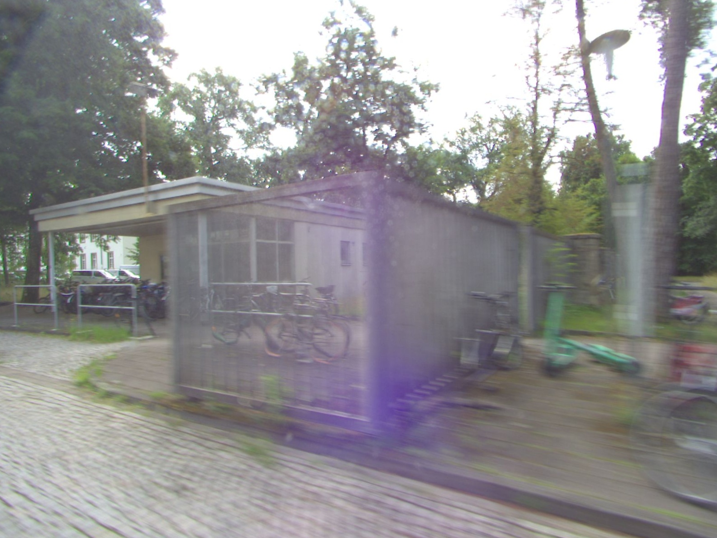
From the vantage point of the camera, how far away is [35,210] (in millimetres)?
16865

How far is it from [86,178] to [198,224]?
17.2 metres

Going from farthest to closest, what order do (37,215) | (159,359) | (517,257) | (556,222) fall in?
(556,222) > (37,215) > (517,257) > (159,359)

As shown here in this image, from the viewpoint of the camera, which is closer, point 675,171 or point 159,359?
point 159,359

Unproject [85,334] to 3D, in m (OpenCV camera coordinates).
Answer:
(-6.46, 1.50, 10.47)

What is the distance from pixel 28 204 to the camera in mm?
19403

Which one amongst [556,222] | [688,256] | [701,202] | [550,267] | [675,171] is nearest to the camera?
[675,171]

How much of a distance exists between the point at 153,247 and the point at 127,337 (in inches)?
443

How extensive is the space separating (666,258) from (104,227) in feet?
54.7

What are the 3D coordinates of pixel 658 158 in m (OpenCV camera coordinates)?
(5.96, -2.11, 8.94)

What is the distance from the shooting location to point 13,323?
13.3m

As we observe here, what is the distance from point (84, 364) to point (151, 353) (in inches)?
39.4

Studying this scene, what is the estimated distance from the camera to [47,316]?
578 inches

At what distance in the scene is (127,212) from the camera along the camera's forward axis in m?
13.9

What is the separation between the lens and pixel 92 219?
49.4 feet

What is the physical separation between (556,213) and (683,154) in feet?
65.3

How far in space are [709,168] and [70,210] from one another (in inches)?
1729

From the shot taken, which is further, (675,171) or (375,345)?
(675,171)

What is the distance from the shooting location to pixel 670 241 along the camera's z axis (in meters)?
8.69

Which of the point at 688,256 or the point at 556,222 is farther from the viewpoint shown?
the point at 688,256

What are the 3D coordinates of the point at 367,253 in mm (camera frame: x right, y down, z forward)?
(76, -124, 3664)

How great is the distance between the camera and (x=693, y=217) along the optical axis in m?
48.2

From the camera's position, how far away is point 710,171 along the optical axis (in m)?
37.0
